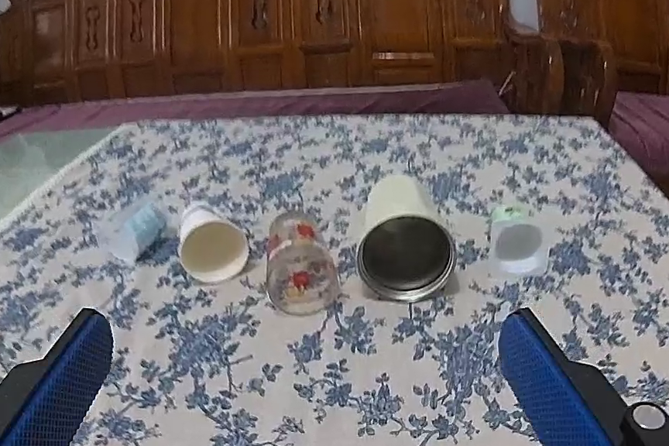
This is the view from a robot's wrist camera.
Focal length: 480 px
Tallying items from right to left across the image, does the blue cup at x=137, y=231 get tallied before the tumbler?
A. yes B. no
B.
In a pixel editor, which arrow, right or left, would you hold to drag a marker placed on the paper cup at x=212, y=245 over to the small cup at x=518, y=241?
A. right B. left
A.
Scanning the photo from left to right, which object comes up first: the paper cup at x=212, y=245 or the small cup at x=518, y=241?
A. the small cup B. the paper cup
B.
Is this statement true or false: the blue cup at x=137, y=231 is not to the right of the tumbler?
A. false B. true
B.
